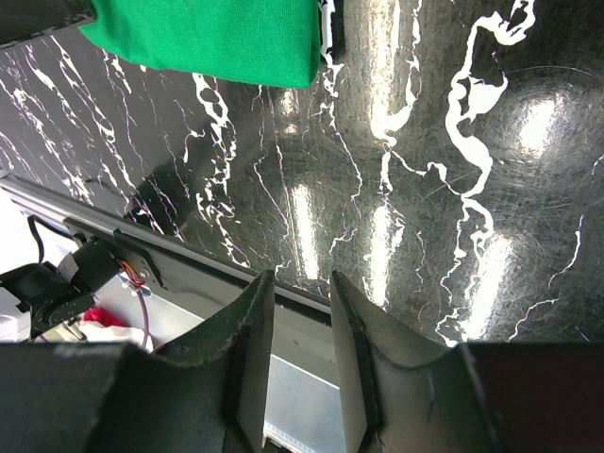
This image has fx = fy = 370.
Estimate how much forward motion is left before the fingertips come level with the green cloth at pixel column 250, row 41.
10.3cm.
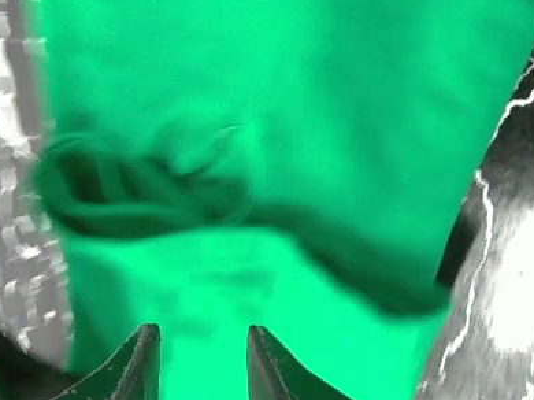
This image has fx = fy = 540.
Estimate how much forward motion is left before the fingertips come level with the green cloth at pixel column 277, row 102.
8.2cm.
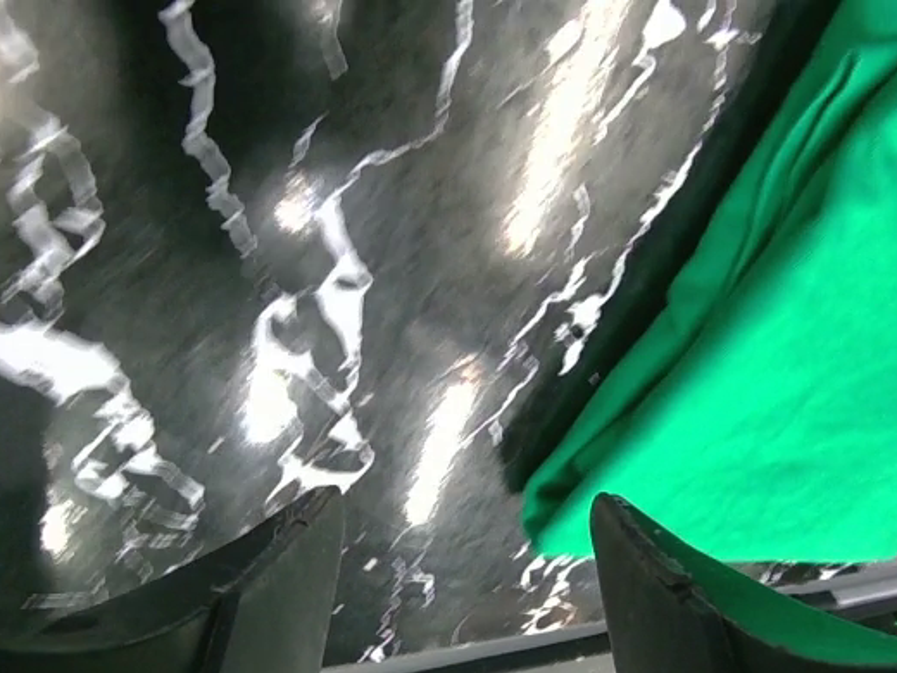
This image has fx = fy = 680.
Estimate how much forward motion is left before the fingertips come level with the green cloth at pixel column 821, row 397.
5.4cm.
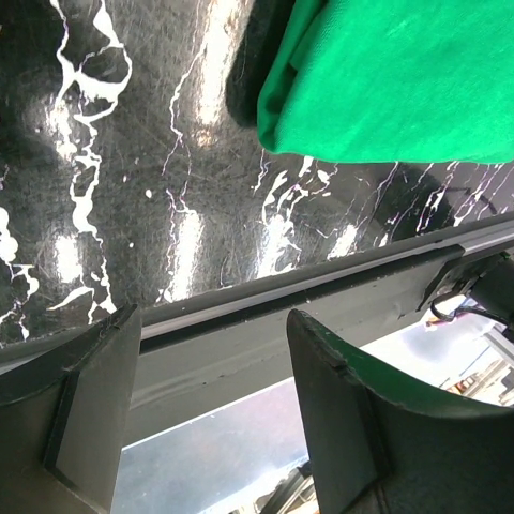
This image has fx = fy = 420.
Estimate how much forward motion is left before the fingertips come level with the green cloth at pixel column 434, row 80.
10.5cm.
